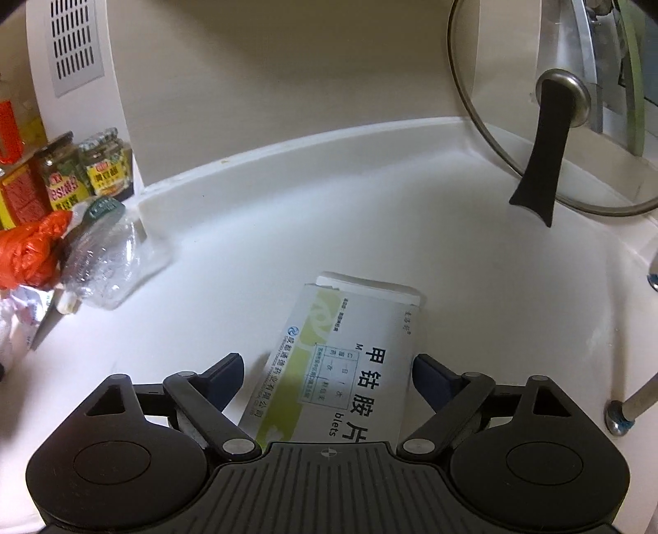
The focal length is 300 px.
Compare point (115, 214) with point (483, 516): which one is closer to the camera?
=> It looks like point (483, 516) is nearer.
What's the camera depth reading for point (295, 83)? (Unit: cm)
=> I'd say 24.4 cm.
Please report the distance between the lens and the counter @ (494, 308). (Unit: cm)
=> I'd say 20.2 cm.
